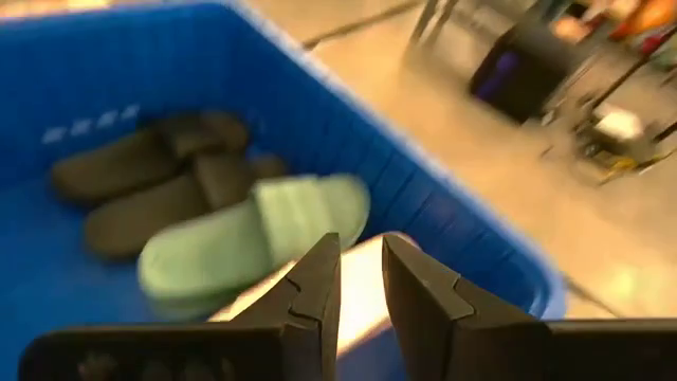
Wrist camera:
Of point <266, 163> and point <360, 185>, the more remote from the camera is point <266, 163>.
The segment joining point <624, 166> and point <34, 324> has a length of 3.757 m.
The z-distance from the camera to point <216, 195> is 0.433 m.
The photo places point <34, 324> at a depth of 0.364 m.
The z-distance from the camera to point <624, 166> is 2.895 m.
Looking through the camera, point <469, 209> is about 0.360 m away.
